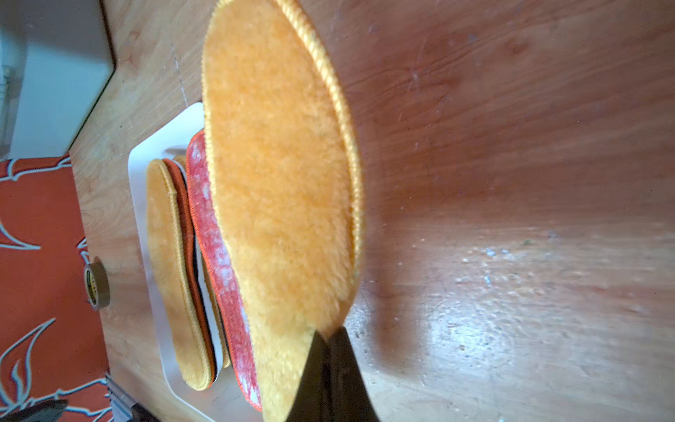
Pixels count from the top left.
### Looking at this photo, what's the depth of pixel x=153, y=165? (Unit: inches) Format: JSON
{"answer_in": 10.2}

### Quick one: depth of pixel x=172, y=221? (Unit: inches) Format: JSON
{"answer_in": 9.7}

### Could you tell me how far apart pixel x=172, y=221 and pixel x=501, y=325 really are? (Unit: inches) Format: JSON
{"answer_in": 11.2}

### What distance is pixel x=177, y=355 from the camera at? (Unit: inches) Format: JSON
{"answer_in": 10.9}

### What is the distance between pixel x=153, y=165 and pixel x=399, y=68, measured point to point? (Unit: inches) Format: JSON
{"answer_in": 10.4}

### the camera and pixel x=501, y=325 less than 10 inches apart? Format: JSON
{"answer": true}

